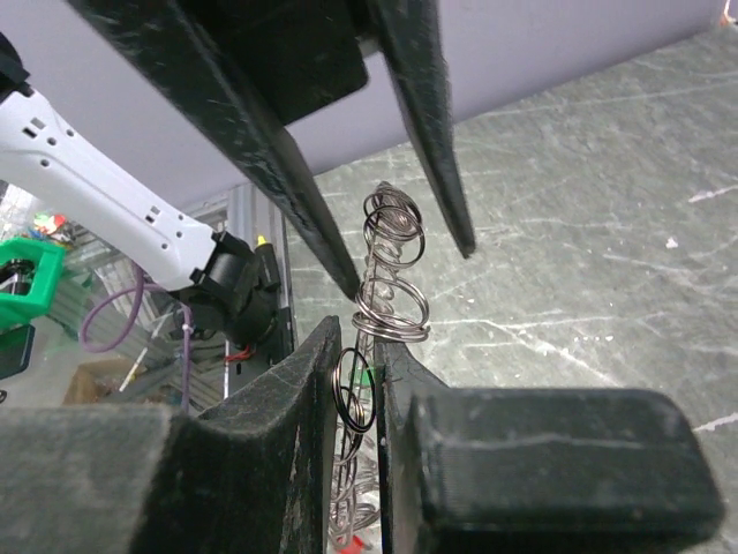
Looking at the point at column 53, row 199 and the point at column 386, row 47, what sits nearer the lens is the point at column 386, row 47.
The point at column 608, row 75 sits 667 mm from the camera.
Along the camera's viewing axis, the point at column 310, row 181 is 147 mm out.
Weighing the point at column 586, row 128 against the point at column 170, row 61 for camera distance, the nearer is the point at column 170, row 61.
In this image, the depth of the point at column 521, row 320 is roughly 484 mm.
